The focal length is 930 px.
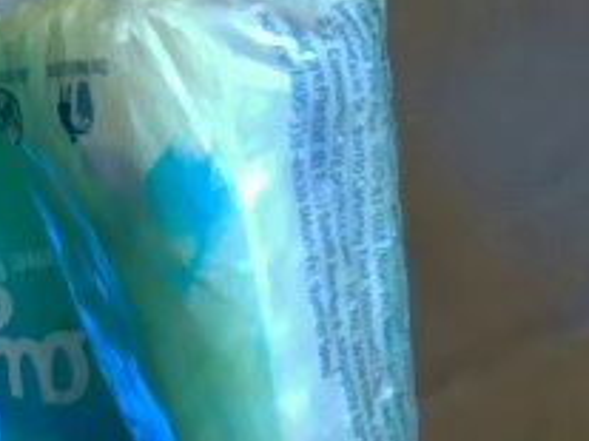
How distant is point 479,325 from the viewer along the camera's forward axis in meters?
0.20

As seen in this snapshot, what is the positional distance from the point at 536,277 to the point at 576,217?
0.01 meters

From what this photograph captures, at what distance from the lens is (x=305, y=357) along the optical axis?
7.6 cm

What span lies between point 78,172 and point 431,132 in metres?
0.14

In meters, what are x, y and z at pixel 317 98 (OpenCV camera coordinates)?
(0.002, -0.010, 0.077)

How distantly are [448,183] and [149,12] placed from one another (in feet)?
0.45

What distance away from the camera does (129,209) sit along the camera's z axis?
0.07 meters

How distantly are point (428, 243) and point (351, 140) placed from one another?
5.00 inches

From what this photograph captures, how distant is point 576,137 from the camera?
183 millimetres

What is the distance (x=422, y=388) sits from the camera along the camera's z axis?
0.21 meters

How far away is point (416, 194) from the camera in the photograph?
0.20 m

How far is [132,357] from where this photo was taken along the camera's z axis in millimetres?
74

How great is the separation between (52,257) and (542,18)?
127 mm

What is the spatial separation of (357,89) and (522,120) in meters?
0.11

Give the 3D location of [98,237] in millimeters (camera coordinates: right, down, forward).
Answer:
(-15, 1, 72)

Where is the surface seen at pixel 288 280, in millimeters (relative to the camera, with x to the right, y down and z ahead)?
(0, 5, 74)

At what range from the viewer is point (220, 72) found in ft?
0.23

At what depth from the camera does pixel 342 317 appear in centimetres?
8.0
